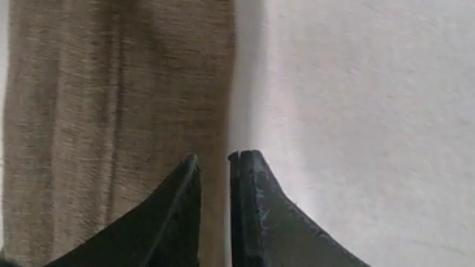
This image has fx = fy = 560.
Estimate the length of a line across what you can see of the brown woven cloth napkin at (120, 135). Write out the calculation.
Real size ≈ 8.4 cm
Edge pixels: (4, 129), (224, 141)
Size in the image = √((224 - 4)² + (141 - 129)²) = 220 px
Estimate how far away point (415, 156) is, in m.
0.19
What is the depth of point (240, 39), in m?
0.19
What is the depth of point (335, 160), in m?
0.20
